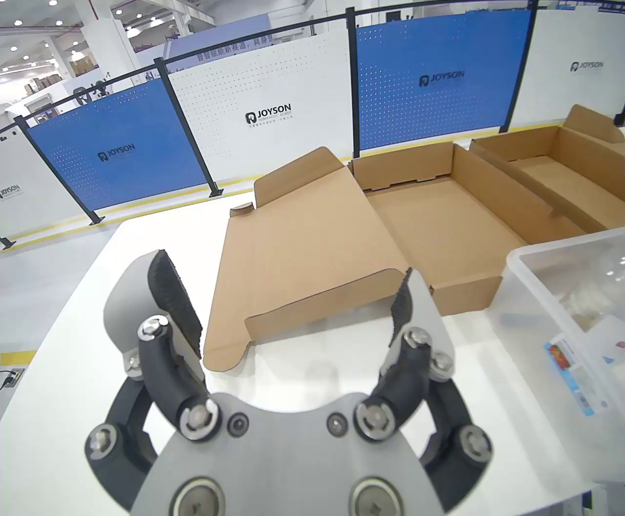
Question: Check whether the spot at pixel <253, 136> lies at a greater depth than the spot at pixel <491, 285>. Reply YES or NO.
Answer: YES

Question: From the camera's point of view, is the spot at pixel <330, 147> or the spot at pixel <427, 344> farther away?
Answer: spot at pixel <330, 147>

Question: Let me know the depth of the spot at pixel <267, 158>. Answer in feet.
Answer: 7.5

